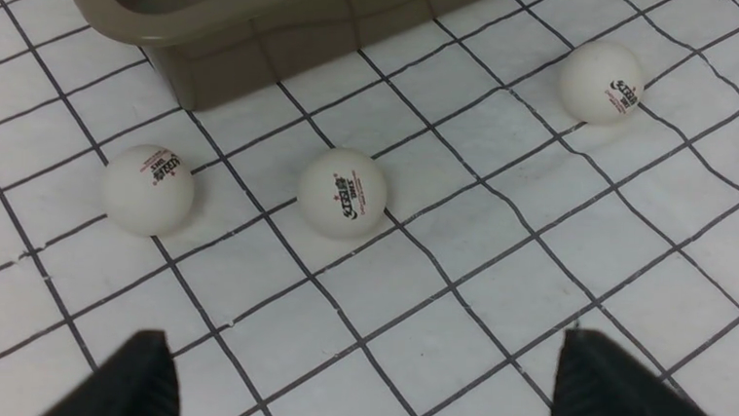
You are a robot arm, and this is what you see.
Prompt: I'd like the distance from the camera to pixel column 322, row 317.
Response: 37.7 centimeters

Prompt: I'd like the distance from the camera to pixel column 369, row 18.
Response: 43.7 centimeters

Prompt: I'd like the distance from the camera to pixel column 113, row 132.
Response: 42.9 centimeters

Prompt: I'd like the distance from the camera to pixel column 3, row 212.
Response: 40.0 centimeters

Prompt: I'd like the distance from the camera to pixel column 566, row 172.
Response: 42.5 centimeters

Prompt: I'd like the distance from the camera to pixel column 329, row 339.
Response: 37.1 centimeters

